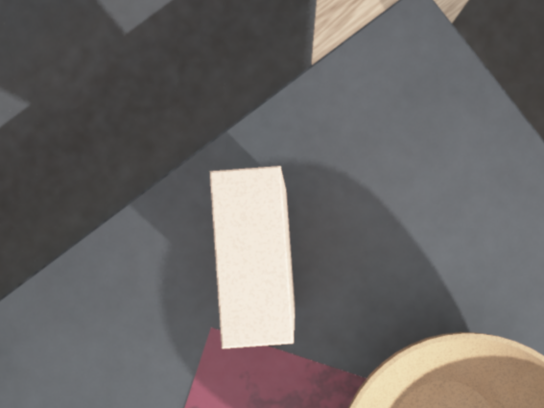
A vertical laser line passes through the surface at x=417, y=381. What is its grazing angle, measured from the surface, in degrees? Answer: roughly 48 deg
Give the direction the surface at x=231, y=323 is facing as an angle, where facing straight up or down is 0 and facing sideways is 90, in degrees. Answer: roughly 0 deg
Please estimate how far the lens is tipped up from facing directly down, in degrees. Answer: roughly 4 deg
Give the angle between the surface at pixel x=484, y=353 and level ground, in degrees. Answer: roughly 57 deg
